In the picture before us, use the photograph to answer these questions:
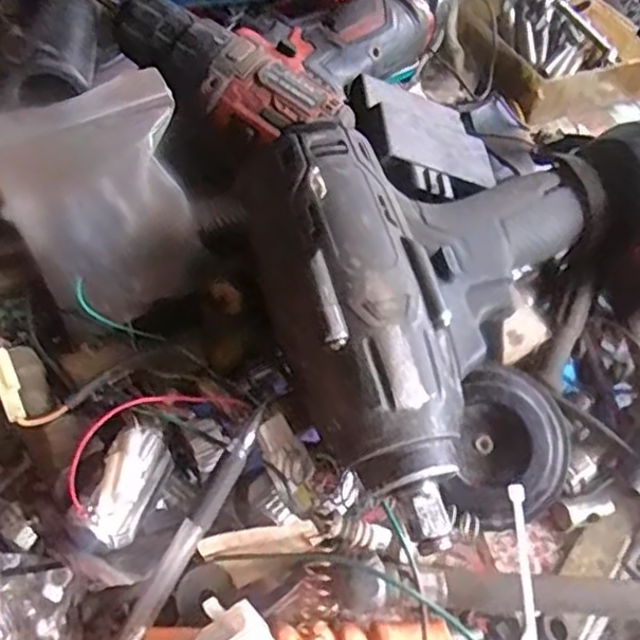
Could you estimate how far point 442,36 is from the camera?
507 millimetres

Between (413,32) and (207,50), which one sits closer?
(207,50)

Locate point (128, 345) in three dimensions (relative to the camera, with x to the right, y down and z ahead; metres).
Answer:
(-0.090, 0.012, 0.326)

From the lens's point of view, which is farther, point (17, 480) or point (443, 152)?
point (443, 152)

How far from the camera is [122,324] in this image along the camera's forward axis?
32.8cm

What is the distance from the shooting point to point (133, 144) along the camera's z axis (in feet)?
1.052

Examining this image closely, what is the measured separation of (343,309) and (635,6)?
8.195ft

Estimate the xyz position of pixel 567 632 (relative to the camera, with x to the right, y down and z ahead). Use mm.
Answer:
(93, 118, 300)

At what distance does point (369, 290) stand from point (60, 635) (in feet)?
0.577

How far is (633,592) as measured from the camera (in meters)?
0.292

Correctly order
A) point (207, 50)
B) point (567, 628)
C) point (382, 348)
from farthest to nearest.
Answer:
point (207, 50) > point (567, 628) > point (382, 348)

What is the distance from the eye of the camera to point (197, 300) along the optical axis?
327 mm

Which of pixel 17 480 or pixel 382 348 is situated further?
pixel 17 480

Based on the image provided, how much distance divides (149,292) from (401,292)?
0.389ft

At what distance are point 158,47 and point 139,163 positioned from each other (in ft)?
0.264

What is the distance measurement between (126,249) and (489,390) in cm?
17.4

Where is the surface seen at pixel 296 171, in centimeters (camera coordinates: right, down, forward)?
(-1.0, -6.4, 30.0)

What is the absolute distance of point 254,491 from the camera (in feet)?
0.982

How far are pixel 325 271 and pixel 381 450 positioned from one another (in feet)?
0.227

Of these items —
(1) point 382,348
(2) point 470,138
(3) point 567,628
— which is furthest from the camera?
(2) point 470,138

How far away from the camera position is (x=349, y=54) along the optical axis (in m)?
0.402

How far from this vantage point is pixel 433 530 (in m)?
0.274

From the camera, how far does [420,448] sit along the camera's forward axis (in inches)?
10.66
